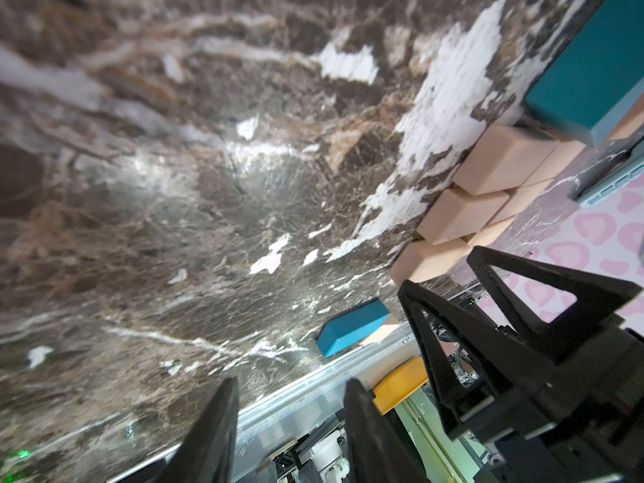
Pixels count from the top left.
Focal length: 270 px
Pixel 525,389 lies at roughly 13.1 centimetres from the camera.
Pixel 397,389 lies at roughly 80.4 centimetres from the camera.
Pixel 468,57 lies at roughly 9.7 centimetres from the camera.
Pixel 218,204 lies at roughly 7.7 centimetres from the camera.
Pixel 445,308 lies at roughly 16.8 centimetres from the camera.
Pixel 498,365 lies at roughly 14.1 centimetres from the camera.
